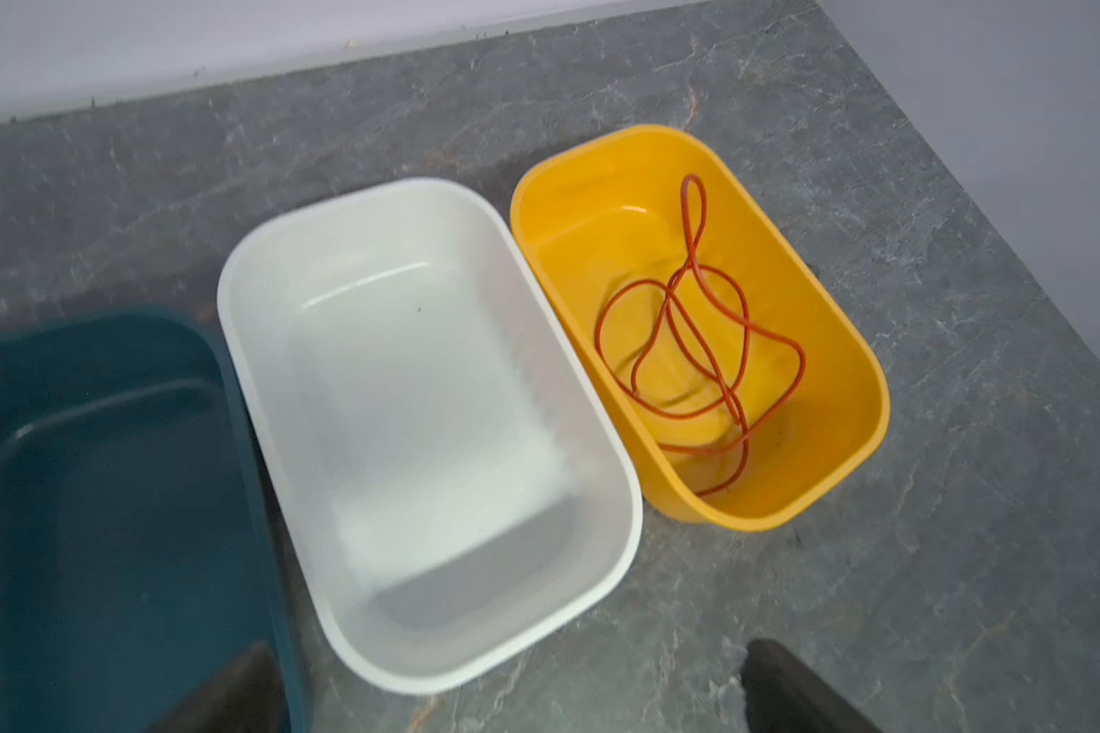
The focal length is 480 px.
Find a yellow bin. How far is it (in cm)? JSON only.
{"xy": [597, 229], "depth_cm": 36.8}
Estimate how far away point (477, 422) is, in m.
0.31
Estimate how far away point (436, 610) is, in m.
0.27
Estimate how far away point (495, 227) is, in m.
0.28
